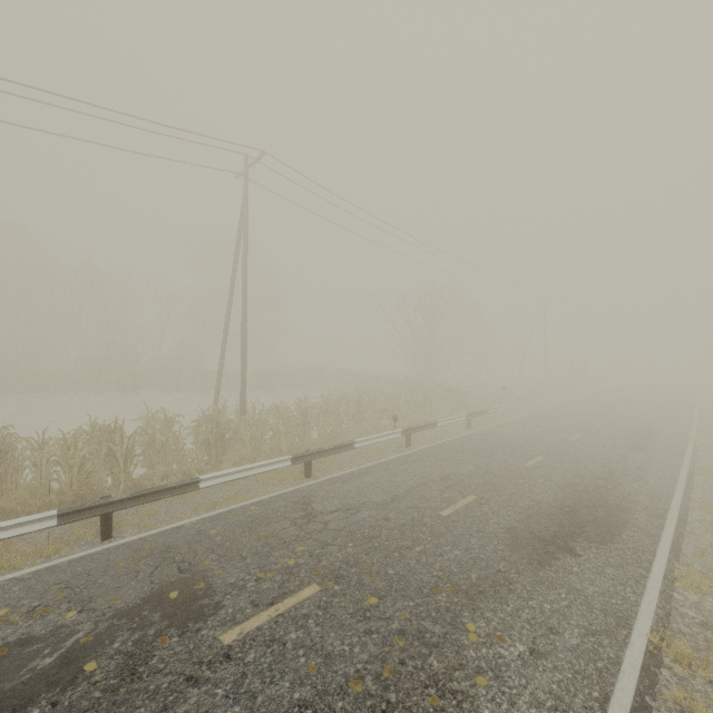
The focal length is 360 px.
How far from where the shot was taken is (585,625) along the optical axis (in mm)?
5074

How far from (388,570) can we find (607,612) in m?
3.32

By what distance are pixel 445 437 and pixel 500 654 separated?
38.3 feet

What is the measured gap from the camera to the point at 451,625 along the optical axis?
16.1 feet

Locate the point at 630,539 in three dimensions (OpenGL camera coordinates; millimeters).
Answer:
(5709, -3825, -7441)

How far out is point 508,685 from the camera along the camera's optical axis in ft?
13.5

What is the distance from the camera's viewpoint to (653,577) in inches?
247

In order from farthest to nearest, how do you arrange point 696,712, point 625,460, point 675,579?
point 625,460
point 675,579
point 696,712

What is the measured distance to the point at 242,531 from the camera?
7176mm

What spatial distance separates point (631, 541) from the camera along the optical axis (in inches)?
290

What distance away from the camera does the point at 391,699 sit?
3.87 m

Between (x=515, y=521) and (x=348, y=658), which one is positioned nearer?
(x=348, y=658)

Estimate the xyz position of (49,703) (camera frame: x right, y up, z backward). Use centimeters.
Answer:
(-316, -358, -367)

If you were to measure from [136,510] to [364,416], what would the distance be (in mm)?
10262

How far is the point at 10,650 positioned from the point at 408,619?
16.2 feet

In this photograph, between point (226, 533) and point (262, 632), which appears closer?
point (262, 632)

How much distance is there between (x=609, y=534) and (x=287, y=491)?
7.40 m

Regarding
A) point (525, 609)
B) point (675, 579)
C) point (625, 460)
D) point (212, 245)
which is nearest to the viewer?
point (525, 609)

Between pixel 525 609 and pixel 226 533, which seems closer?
pixel 525 609

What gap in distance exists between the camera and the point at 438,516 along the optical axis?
7980 millimetres
